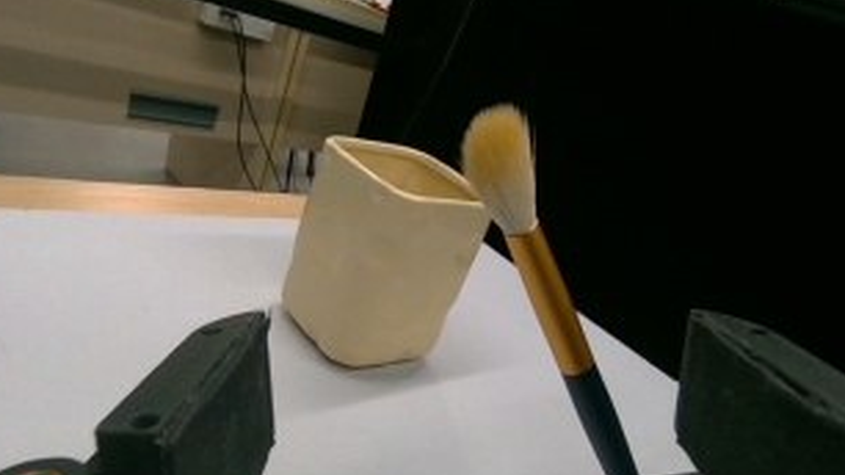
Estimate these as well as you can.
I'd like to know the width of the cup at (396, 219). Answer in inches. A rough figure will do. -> 4 inches
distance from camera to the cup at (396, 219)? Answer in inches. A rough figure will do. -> 11 inches
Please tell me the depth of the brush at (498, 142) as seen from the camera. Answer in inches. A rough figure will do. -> 4 inches
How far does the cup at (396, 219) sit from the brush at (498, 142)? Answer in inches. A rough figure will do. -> 8 inches
